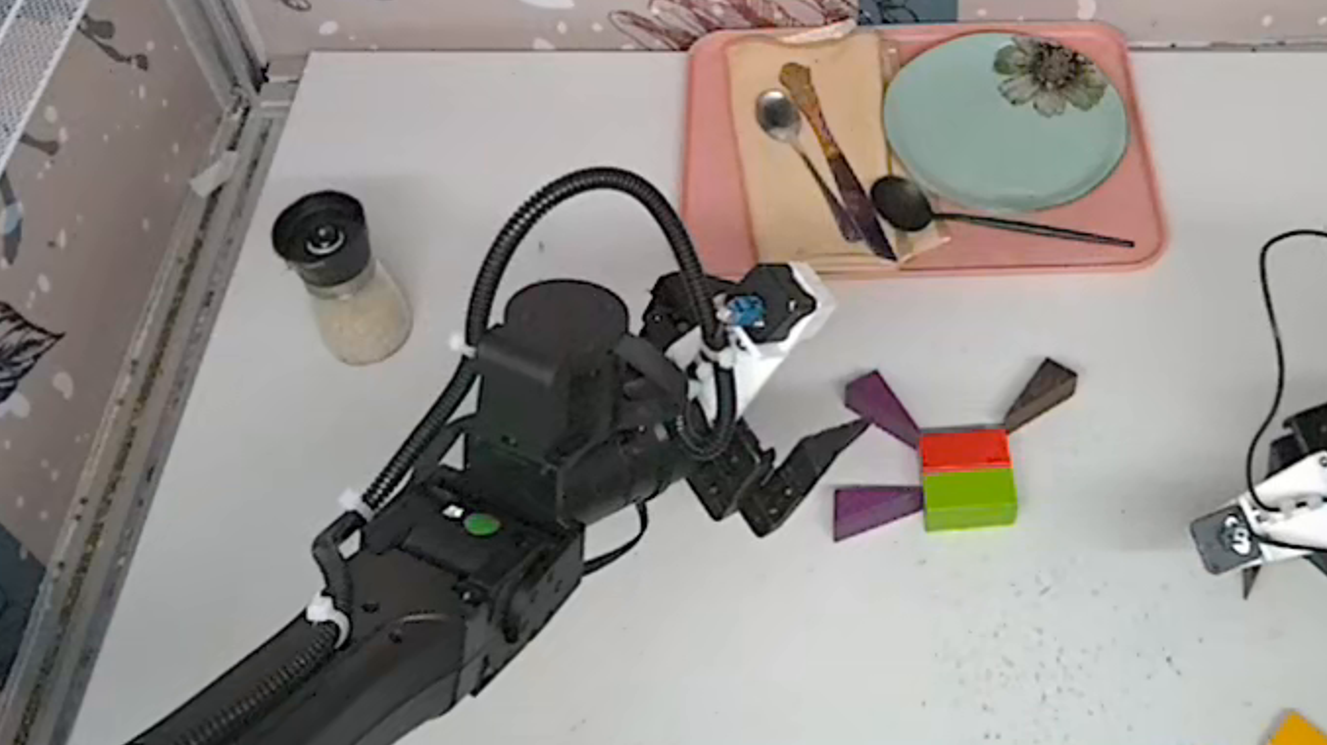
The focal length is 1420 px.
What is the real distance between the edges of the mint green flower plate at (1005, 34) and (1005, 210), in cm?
17.3
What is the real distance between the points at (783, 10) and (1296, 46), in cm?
46.1
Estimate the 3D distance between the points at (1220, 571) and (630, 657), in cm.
37.4
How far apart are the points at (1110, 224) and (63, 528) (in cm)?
79.6
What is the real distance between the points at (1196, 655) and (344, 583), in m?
0.555
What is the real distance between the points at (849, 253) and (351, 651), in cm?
58.9
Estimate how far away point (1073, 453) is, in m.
0.969
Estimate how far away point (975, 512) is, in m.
0.953
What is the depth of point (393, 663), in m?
0.544
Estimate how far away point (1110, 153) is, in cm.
113.5
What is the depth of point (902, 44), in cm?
122.6
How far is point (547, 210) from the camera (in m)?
0.620
